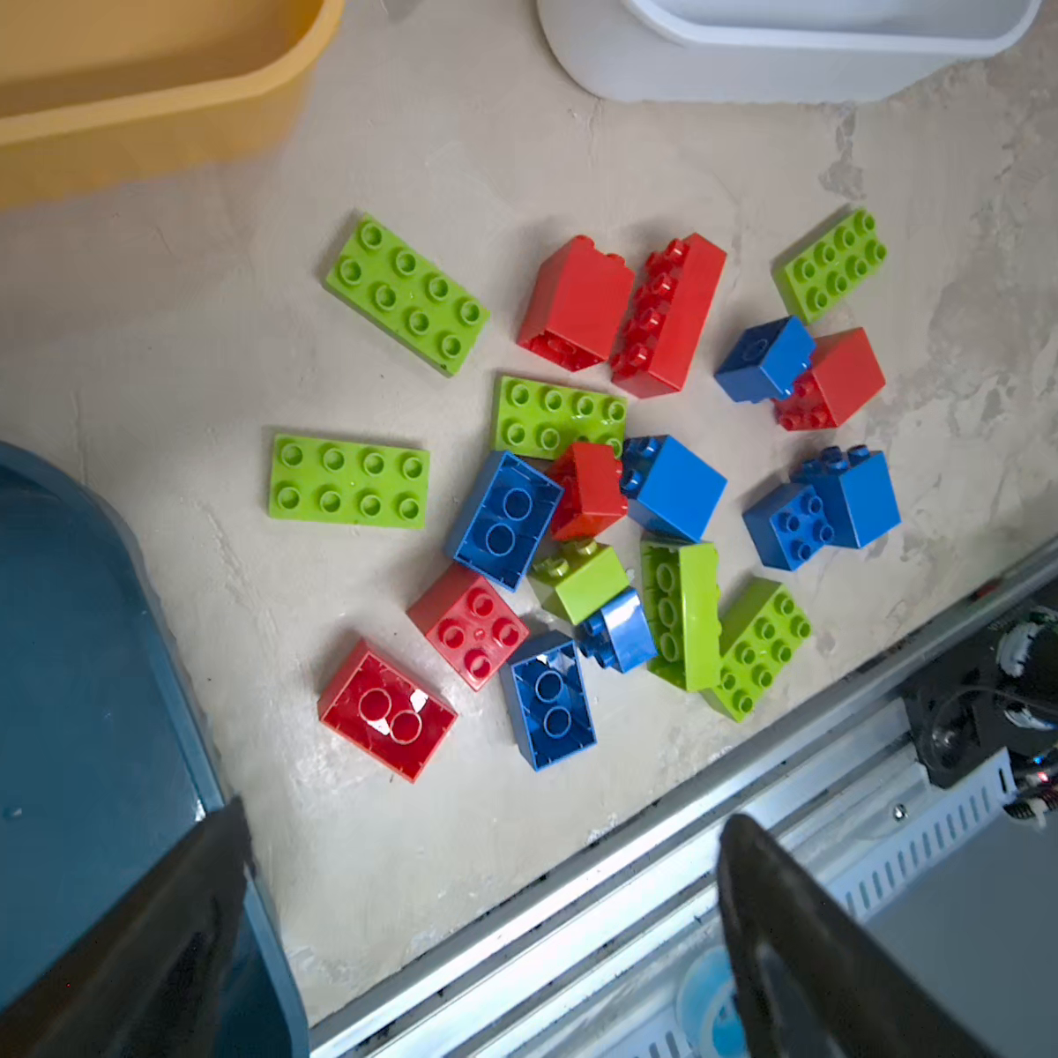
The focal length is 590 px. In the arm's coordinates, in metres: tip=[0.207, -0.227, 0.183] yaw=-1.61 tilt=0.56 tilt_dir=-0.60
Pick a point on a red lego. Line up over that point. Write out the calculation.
Red lego: at (376, 707)
Where the gripper would land: (370, 644)
Gap right in the picture: about 0.002 m
Gap up in the picture: about -0.025 m
Picture right, in the arm's axes = (cos(yaw), sin(yaw)) = (cos(-1.61), sin(-1.61)) = (-0.039, -0.999)
Picture up, in the arm's axes = (-sin(yaw), cos(yaw)) = (0.999, -0.039)
Move = gap right * picture right + gap up * picture up = 0.002 * (-0.039, -0.999) + (-0.025) * (0.999, -0.039) = (-0.025, -0.001) m
Goal = tip + move = (0.207, -0.227) + (-0.025, -0.001) = (0.182, -0.228) m
Length of the move = sqrt((-0.025)^2 + (-0.001)^2) = 0.025 m
Lined up before moving (within 0.02 m)? 0.025 >= 0.02, so no
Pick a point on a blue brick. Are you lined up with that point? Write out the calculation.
Blue brick: at (506, 516)
Where the gripper would land: (370, 644)
Gap right in the picture: about 0.056 m
Gap up in the picture: about 0.049 m
Picture right, in the arm's axes = (cos(yaw), sin(yaw)) = (cos(-1.61), sin(-1.61)) = (-0.039, -0.999)
Picture up, in the arm's axes = (-sin(yaw), cos(yaw)) = (0.999, -0.039)
Move = gap right * picture right + gap up * picture up = 0.056 * (-0.039, -0.999) + 0.049 * (0.999, -0.039) = (0.047, -0.058) m
Goal = tip + move = (0.207, -0.227) + (0.047, -0.058) = (0.254, -0.285) m
Length of the move = sqrt(0.047^2 + (-0.058)^2) = 0.075 m
Lined up (within 0.02 m)? 0.075 >= 0.02, so no
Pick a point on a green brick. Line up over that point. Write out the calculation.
Green brick: at (383, 277)
Where the gripper would land: (370, 644)
Gap right in the picture: about 0.005 m
Gap up in the picture: about 0.140 m
Picture right, in the arm's axes = (cos(yaw), sin(yaw)) = (cos(-1.61), sin(-1.61)) = (-0.039, -0.999)
Picture up, in the arm's axes = (-sin(yaw), cos(yaw)) = (0.999, -0.039)
Move = gap right * picture right + gap up * picture up = 0.005 * (-0.039, -0.999) + 0.140 * (0.999, -0.039) = (0.140, -0.010) m
Goal = tip + move = (0.207, -0.227) + (0.140, -0.010) = (0.347, -0.237) m
Length of the move = sqrt(0.140^2 + (-0.010)^2) = 0.140 m
Lined up before moving (within 0.02 m)? 0.140 >= 0.02, so no
